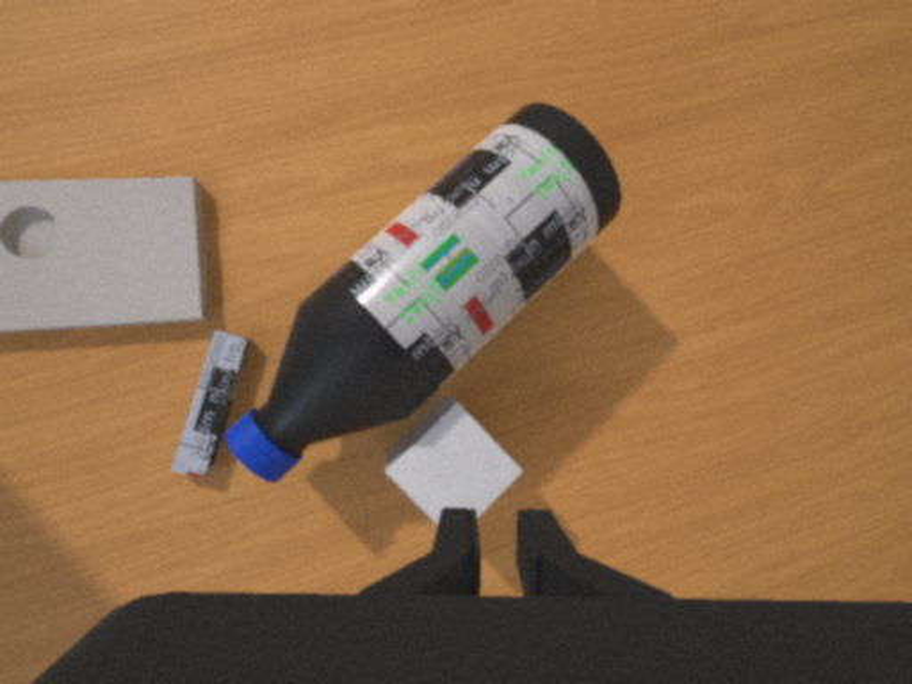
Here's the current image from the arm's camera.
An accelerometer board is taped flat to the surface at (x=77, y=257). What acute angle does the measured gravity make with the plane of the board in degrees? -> 90°
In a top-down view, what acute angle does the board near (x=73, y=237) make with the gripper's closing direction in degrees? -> 6°
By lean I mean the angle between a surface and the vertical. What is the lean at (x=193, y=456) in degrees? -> 90°
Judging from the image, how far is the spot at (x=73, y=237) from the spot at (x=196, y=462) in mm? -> 117 mm
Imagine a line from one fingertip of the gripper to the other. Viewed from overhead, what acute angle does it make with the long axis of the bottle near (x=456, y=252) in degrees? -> 45°
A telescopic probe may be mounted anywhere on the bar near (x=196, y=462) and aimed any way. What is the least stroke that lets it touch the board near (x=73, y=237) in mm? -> 8 mm
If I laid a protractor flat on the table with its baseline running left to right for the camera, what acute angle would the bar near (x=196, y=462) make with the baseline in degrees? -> 74°
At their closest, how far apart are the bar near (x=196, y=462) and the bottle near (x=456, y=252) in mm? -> 21 mm
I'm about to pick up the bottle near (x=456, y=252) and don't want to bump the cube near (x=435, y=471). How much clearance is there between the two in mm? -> 9 mm
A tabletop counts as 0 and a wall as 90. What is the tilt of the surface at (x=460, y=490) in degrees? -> 0°
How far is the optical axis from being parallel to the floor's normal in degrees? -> 8°
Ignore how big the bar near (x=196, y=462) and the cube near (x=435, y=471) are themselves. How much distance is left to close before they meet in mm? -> 79 mm
